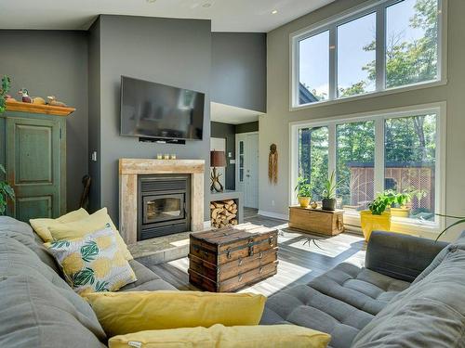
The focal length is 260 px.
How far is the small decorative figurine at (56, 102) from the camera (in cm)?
322.3
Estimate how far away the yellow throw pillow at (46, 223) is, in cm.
171.3
